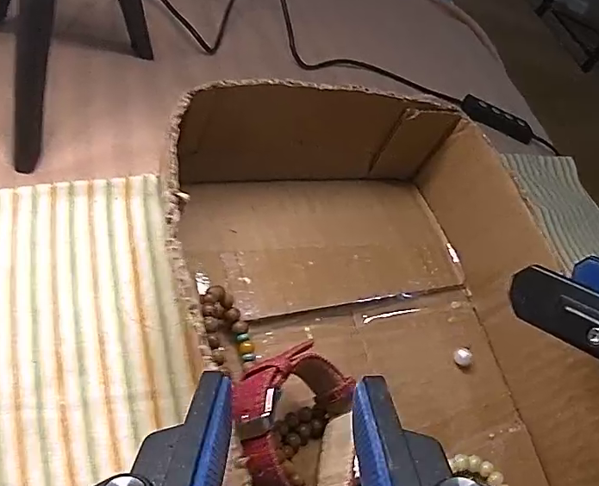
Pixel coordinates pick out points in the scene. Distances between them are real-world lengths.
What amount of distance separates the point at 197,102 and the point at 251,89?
2.5 centimetres

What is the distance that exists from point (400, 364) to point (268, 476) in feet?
0.344

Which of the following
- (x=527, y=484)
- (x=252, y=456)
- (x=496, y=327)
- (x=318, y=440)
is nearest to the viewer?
(x=252, y=456)

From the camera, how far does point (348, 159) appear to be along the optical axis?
0.287 m

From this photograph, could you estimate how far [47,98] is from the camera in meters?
0.272

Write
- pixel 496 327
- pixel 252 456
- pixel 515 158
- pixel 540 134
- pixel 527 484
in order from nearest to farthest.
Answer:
1. pixel 252 456
2. pixel 527 484
3. pixel 496 327
4. pixel 515 158
5. pixel 540 134

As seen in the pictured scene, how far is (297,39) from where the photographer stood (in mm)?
381

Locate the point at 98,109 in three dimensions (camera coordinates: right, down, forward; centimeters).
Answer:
(-11.3, -7.7, 28.0)

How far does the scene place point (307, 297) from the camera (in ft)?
0.802

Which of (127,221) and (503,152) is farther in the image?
(503,152)

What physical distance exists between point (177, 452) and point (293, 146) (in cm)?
20.0

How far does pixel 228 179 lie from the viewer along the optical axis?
266 mm

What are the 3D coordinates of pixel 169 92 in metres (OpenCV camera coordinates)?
(-0.078, -0.091, 0.306)

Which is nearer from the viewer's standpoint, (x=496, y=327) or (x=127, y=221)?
(x=127, y=221)

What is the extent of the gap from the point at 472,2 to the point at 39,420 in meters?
1.654

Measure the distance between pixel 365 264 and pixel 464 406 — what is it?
87 mm

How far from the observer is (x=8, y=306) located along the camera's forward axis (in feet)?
0.644

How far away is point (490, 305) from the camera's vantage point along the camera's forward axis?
0.272m

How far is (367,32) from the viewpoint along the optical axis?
424 millimetres

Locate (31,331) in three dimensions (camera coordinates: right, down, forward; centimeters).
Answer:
(-10.9, 3.6, 19.5)

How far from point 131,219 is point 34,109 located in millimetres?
76

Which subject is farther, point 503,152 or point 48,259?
point 503,152

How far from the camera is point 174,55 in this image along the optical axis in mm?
327
